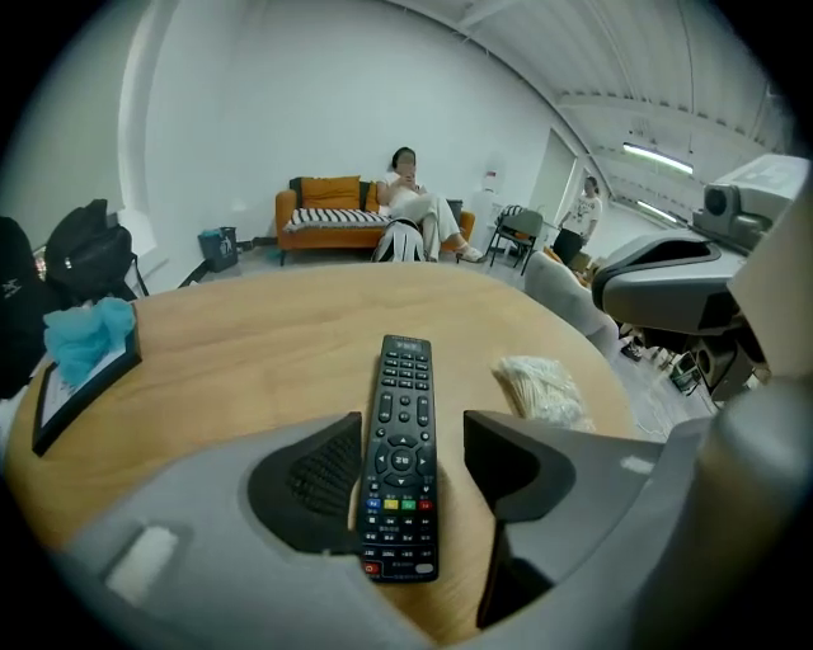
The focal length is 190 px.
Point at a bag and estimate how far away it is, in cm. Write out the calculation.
Location: (402, 240)
Opposite edges: (380, 239), (422, 239)
Size in the image = 422 − 380 = 42 px
True size ≈ 28.4 cm
Distance from the camera = focal length × true size ÷ size in the image = 190 × 28.4 ÷ 42 = 128.5 cm
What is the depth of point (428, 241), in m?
1.417
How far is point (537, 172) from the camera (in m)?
2.285
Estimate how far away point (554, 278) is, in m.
1.050
